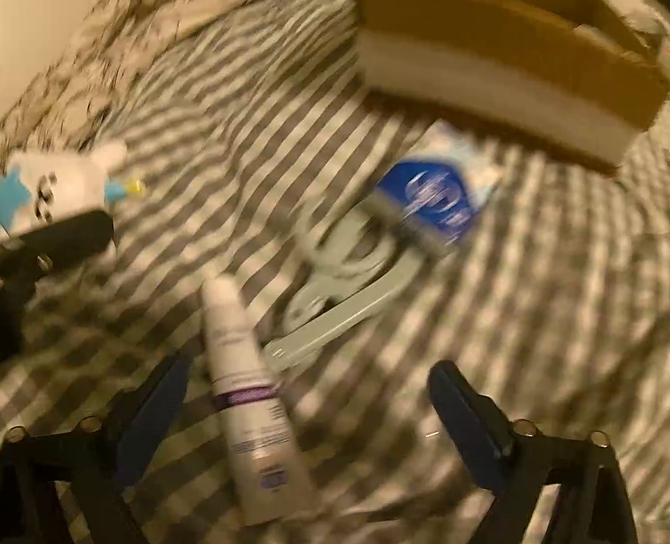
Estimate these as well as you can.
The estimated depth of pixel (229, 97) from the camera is 242 mm.
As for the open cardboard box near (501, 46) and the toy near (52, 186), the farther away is the open cardboard box.
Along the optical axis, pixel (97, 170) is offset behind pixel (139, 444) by 35 mm.
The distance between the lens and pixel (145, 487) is 78 mm.
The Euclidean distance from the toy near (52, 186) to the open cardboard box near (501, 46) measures 231 mm.
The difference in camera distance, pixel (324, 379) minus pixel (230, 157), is -63 mm.
